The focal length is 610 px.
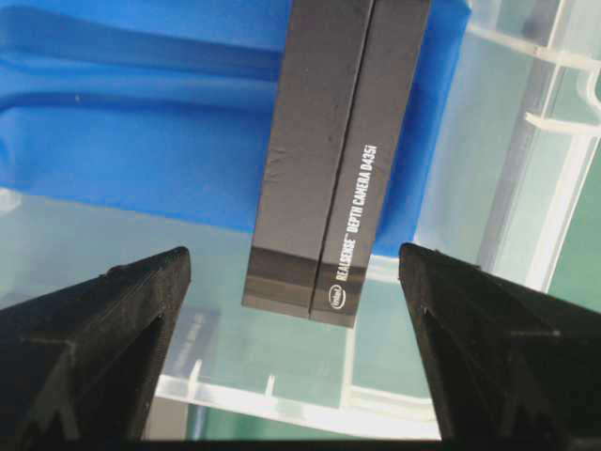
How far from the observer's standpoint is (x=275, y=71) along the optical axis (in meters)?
0.34

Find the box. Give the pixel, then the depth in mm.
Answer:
(339,139), 249 mm

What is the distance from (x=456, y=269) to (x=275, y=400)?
0.453 ft

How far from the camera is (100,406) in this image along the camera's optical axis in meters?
0.12

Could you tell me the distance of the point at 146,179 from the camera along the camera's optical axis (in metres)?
0.36

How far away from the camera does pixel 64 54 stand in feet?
1.11

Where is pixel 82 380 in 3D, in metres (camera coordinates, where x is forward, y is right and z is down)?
(0.093, -0.033, 0.022)

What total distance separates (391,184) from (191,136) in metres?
0.12

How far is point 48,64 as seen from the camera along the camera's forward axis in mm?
340

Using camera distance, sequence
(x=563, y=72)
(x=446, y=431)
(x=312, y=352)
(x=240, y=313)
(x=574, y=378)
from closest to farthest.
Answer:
(x=574, y=378), (x=446, y=431), (x=563, y=72), (x=312, y=352), (x=240, y=313)

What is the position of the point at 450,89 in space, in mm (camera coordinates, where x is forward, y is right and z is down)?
(331, 83, -78)

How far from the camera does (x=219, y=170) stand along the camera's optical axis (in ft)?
1.15

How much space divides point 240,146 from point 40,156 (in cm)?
11.8

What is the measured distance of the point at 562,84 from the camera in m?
0.19

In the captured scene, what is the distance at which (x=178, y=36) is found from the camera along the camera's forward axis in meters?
0.33

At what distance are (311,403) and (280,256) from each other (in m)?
0.06

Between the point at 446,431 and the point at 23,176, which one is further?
the point at 23,176

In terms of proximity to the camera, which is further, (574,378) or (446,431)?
(446,431)
